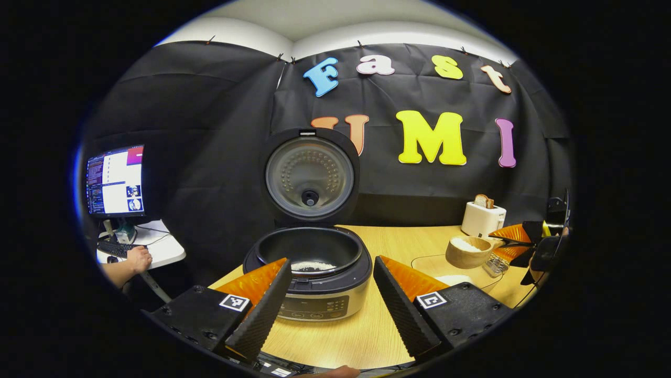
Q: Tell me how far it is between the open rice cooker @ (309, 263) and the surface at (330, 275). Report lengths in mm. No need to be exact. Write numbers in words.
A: One hundred sixty-five millimetres.
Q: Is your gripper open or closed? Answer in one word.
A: Open
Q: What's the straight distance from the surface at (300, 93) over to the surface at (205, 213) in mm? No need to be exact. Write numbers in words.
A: Nine hundred fifty-one millimetres.
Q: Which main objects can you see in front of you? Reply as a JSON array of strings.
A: ["rice cooker", "toaster", "table", "computer monitor", "black curtain", "colourful letters"]
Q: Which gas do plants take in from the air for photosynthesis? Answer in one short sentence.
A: Plants take in carbon dioxide for photosynthesis.
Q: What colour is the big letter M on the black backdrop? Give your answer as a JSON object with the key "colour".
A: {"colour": "yellow"}
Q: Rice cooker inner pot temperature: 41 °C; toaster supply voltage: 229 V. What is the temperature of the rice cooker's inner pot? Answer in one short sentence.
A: The rice cooker's inner pot is at 41 °C.
